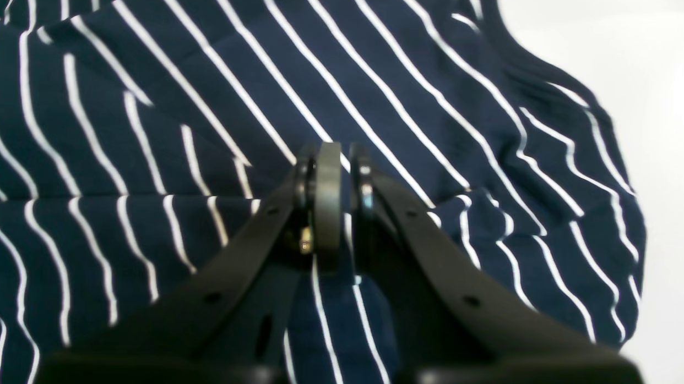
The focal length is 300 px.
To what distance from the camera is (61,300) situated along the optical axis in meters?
0.180

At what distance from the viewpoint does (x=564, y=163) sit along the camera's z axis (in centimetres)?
21.3

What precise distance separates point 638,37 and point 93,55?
40.2 cm

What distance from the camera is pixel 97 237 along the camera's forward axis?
182 millimetres

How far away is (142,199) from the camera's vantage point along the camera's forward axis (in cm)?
18.6

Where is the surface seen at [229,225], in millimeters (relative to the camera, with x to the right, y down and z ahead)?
(-70, 21, 188)

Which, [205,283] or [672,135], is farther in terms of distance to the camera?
[672,135]

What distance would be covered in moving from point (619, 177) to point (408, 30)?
7.24 inches

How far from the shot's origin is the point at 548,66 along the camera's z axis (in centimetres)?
21.8

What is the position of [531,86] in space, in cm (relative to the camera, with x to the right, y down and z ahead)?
(13.5, -7.6, 21.5)

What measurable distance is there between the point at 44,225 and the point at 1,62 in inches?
4.23

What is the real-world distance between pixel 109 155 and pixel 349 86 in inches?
6.31

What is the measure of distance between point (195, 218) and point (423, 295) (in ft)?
0.536

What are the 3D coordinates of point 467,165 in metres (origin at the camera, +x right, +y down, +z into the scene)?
(0.086, -0.018, 0.207)

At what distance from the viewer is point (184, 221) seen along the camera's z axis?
18.6 centimetres

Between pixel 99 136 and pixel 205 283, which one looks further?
pixel 99 136

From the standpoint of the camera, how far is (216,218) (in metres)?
0.188

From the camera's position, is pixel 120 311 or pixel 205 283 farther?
pixel 120 311

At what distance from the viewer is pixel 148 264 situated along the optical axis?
18.4 cm

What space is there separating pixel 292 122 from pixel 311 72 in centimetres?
3.7

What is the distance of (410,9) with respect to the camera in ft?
0.688
